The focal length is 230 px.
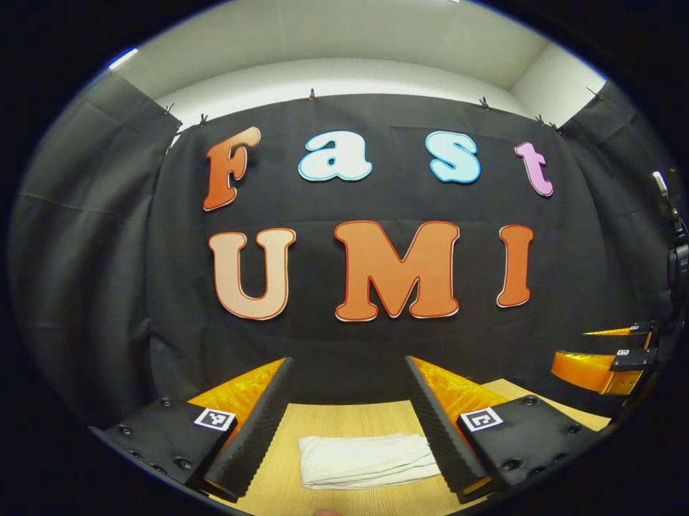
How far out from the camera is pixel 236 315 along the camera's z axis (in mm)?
648

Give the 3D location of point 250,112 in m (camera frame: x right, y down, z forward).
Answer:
(-0.374, -0.659, 0.681)

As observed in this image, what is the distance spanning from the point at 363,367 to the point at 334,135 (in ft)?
2.661

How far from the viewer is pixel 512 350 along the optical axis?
557 millimetres

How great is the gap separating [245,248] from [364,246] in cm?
35.6

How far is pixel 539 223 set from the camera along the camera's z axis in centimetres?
56.8

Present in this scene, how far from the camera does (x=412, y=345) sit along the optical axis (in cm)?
58.8

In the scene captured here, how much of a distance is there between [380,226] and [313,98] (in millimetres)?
621

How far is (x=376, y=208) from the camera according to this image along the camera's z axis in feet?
1.999

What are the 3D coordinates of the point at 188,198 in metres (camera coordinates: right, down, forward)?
(-0.581, -0.253, 0.686)

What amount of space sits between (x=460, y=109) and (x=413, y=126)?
0.848 feet

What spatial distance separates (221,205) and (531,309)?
111.2 centimetres

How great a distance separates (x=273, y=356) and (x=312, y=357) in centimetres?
12.8

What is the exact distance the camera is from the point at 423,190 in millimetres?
601

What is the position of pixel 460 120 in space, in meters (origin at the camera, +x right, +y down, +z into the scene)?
(0.414, -0.571, 0.609)

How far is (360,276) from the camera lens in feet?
1.954

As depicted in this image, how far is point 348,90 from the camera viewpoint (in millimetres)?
684

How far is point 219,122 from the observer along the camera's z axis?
69.2cm
